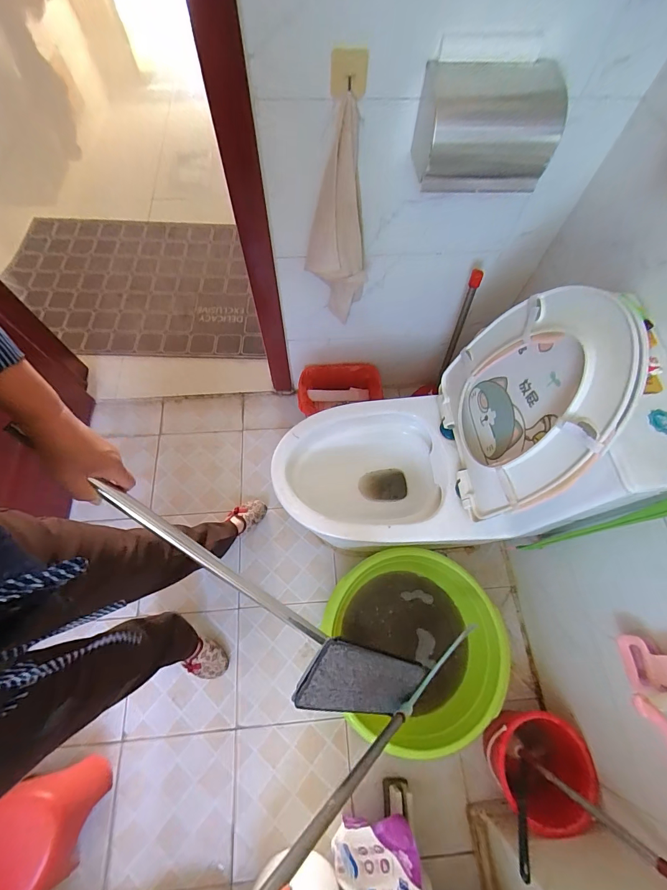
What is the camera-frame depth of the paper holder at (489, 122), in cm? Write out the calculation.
Edge pixels: (489, 34), (489, 193)
Actual size across the view: about 26.0 cm
Size in pixels = 193 - 34 = 159 px
Focal length: about 370 px
Distance from the camera = focal length * actual size / size in pixels = 370 * 26.0 / 159 = 60.5 cm
